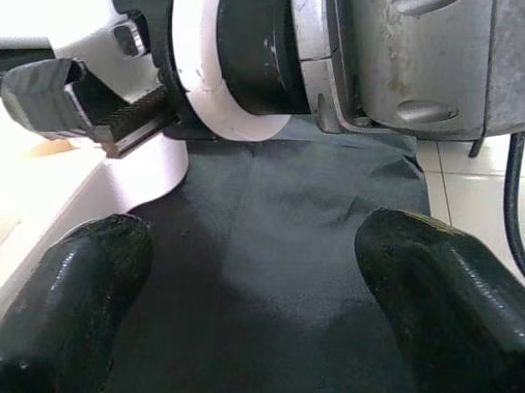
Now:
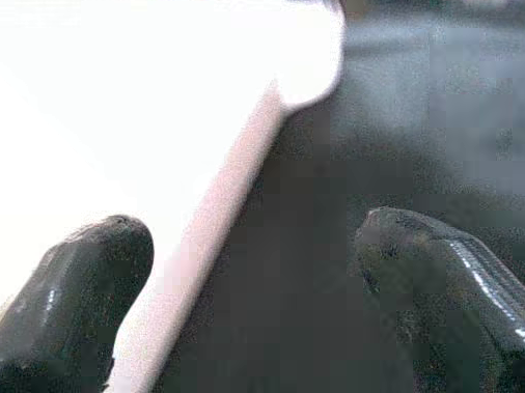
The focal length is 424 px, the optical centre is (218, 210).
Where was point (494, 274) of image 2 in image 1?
on the gripper
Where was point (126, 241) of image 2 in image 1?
on the gripper
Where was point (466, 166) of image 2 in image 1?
[270, 271]
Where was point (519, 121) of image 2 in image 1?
[322, 226]
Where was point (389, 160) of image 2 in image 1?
[202, 263]
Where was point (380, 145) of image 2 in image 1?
[197, 247]
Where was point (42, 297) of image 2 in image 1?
on the gripper
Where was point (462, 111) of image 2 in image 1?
[276, 213]
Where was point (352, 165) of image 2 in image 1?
[167, 268]
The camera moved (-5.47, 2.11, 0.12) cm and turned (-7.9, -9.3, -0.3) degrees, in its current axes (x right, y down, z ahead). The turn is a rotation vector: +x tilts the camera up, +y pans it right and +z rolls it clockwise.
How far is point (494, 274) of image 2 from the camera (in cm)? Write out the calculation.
Match in image 1: it moves with the camera, so can't triangulate
Depth by eye ≈ 6.5 cm
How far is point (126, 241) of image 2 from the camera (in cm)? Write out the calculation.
Match in image 1: it moves with the camera, so can't triangulate
Depth by eye ≈ 8.7 cm
